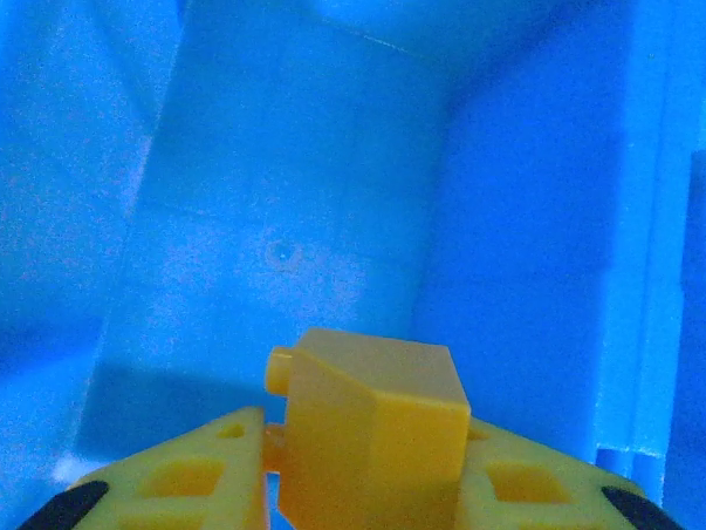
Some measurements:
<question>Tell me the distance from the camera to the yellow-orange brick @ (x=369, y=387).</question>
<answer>around 72mm</answer>
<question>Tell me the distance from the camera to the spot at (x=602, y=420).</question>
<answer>around 105mm</answer>
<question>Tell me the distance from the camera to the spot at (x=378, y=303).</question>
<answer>around 202mm</answer>
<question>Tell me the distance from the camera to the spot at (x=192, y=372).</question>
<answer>around 179mm</answer>
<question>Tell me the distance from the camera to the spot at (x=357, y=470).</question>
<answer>around 72mm</answer>
